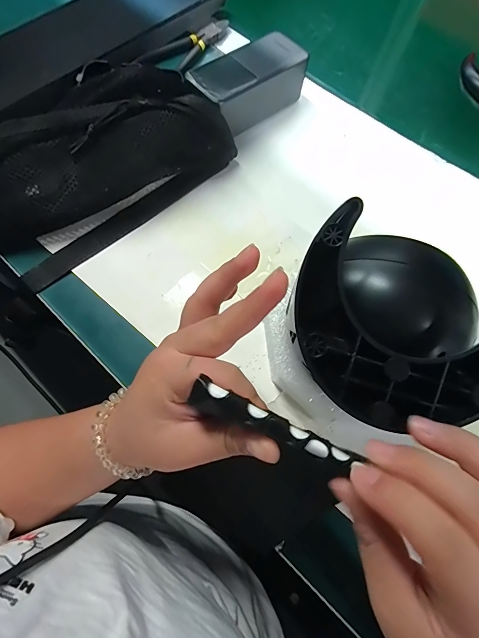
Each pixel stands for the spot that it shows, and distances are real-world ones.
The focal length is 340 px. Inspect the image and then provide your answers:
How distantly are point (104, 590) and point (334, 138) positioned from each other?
1.444ft

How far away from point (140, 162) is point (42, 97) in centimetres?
14.5

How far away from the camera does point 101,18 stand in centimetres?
38.2

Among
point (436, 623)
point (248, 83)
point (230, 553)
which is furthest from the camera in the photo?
point (230, 553)

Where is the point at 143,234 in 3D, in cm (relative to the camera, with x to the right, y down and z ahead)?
(-9.3, -8.2, 33.2)

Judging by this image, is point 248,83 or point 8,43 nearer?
point 248,83

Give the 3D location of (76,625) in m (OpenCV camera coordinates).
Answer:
(-0.087, 0.163, 0.182)

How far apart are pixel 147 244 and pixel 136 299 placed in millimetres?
56

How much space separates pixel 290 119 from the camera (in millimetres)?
386

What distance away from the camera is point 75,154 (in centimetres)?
30.9

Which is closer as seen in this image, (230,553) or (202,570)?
(202,570)

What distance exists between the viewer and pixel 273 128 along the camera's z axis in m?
0.379

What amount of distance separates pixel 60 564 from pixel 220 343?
6.68 inches

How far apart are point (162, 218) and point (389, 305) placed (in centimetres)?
23.3

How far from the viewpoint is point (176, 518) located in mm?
376

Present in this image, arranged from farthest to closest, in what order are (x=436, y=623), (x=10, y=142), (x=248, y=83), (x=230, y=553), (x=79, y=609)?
(x=230, y=553), (x=248, y=83), (x=10, y=142), (x=79, y=609), (x=436, y=623)

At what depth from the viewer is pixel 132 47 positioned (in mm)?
386

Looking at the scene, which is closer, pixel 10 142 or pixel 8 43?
pixel 10 142

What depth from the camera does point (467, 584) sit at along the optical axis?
112mm

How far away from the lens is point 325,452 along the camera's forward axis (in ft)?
0.496

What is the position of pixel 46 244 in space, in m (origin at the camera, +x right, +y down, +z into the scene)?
(-0.182, -0.070, 0.323)

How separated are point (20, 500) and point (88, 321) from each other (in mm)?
142

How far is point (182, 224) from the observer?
0.340m
